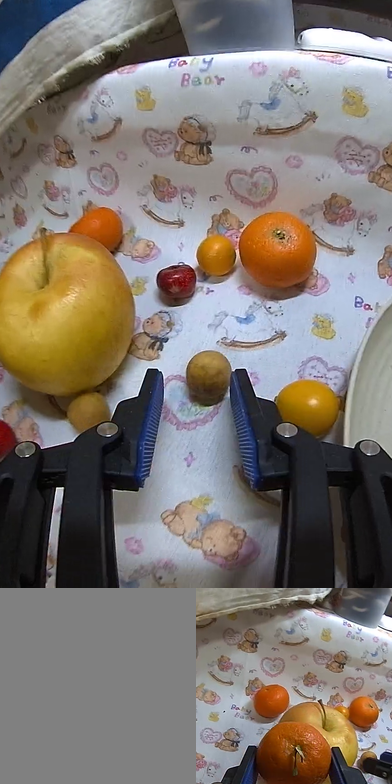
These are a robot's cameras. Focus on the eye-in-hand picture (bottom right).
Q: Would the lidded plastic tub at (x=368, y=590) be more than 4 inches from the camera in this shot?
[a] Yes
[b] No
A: a
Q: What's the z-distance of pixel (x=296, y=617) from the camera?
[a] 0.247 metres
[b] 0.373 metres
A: a
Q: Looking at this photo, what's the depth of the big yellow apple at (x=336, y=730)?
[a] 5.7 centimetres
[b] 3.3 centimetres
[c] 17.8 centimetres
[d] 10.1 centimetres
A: c
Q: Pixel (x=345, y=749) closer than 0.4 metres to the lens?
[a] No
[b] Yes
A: b
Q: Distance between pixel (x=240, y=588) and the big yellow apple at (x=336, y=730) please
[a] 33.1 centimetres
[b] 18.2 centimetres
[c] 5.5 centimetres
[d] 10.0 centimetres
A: b
